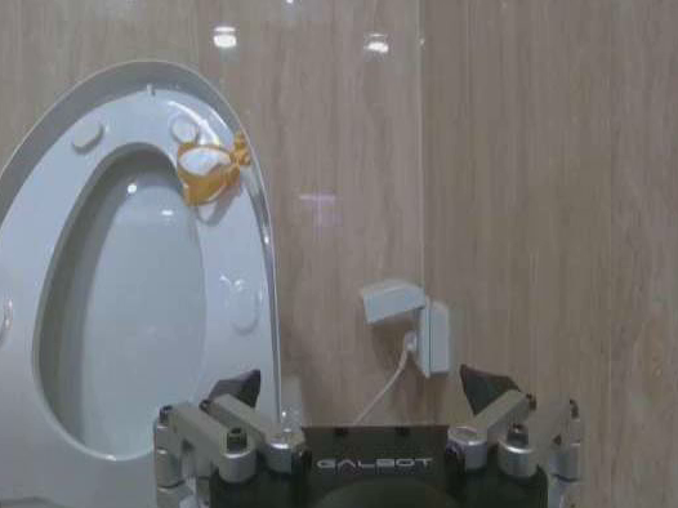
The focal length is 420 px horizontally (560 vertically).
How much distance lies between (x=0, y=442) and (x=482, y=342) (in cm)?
62.3

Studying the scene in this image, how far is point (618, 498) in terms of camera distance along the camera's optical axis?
0.36 meters

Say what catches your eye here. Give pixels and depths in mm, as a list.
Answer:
- lid [138,311]: 566 mm

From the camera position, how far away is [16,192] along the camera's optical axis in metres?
0.55

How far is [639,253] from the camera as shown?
32.8cm

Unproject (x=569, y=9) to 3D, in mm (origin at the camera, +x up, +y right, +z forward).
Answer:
(184, 231, 411)

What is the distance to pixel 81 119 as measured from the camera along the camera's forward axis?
58.6cm

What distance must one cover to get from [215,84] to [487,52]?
0.52 meters

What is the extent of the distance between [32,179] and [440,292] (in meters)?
0.66

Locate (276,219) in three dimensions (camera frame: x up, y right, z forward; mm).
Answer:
(51, -123, 837)

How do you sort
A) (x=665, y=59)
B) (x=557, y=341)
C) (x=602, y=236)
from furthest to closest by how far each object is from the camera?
1. (x=557, y=341)
2. (x=602, y=236)
3. (x=665, y=59)

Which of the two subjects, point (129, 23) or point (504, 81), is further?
point (129, 23)

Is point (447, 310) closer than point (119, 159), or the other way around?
point (119, 159)

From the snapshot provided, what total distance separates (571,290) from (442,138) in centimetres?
41.9

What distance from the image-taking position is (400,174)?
33.87 inches

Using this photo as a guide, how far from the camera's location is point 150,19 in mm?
840

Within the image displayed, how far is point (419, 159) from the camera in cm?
86.5

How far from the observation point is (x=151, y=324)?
1.857 ft
